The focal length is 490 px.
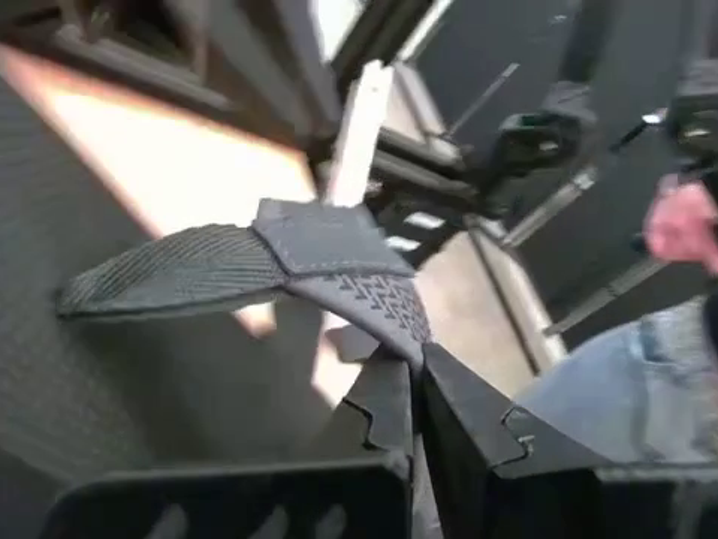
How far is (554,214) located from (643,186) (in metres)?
0.45

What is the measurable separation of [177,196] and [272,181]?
9.0cm

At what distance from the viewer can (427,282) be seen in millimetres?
2075

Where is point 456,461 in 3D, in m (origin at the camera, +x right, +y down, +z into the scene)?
(0.015, 0.029, 0.073)

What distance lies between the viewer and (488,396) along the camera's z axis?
2.99 inches

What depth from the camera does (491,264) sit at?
100.08 inches

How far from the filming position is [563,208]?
2.46 meters

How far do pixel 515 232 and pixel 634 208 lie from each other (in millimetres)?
645

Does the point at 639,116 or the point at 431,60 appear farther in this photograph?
the point at 431,60

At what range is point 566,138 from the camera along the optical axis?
0.52 m

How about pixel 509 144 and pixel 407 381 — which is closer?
pixel 407 381

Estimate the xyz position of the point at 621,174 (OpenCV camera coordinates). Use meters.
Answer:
(1.235, -0.447, 2.241)

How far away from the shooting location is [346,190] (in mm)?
397

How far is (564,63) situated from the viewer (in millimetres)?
519

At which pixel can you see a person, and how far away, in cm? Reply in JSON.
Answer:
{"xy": [666, 360], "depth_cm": 57.5}

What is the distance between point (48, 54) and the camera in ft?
1.07

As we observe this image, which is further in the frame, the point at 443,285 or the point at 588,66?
the point at 443,285

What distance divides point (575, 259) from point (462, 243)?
55.6cm
